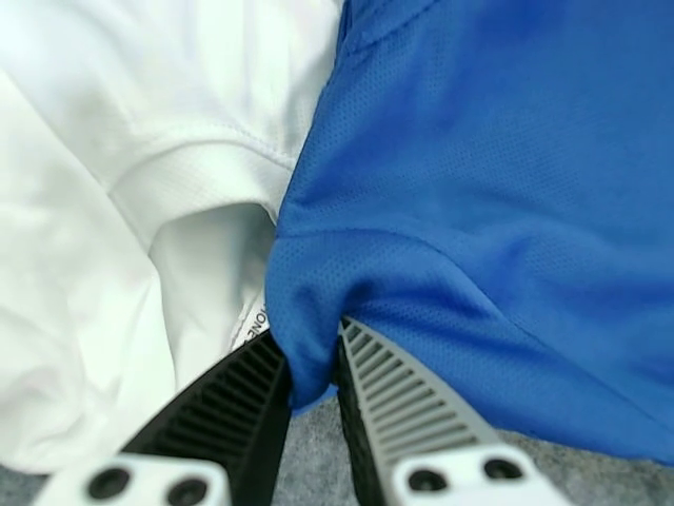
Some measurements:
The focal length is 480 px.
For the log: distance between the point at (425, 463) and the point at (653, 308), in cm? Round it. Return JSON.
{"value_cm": 13}
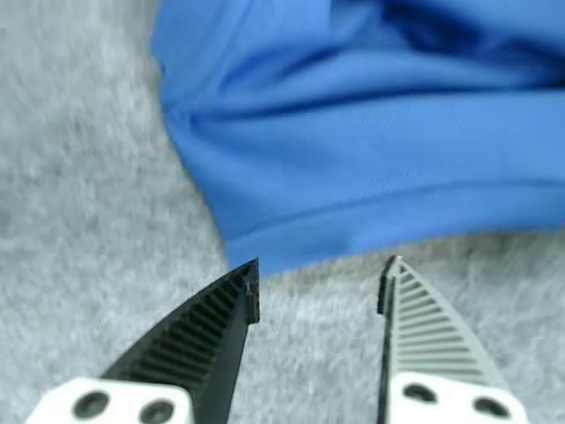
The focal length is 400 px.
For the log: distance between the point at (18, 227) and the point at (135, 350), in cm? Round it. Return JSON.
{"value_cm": 10}
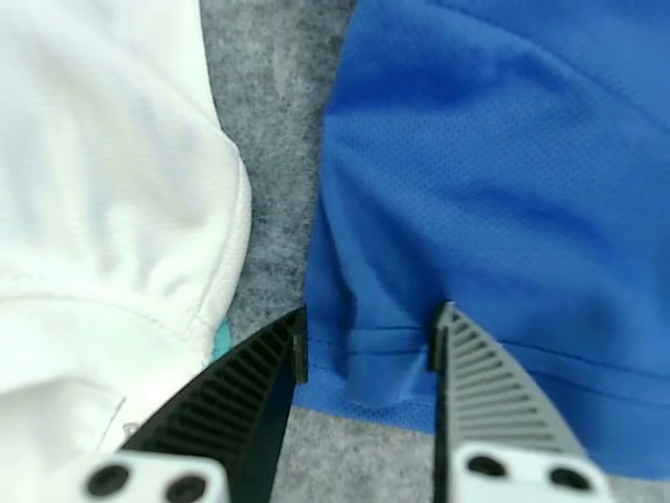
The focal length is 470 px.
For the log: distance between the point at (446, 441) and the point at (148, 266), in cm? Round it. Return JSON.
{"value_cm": 9}
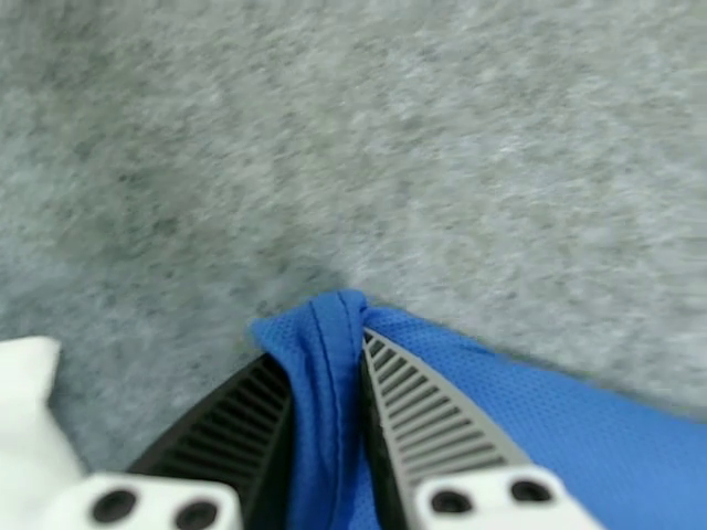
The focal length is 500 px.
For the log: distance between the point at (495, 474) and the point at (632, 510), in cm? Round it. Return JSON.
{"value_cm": 8}
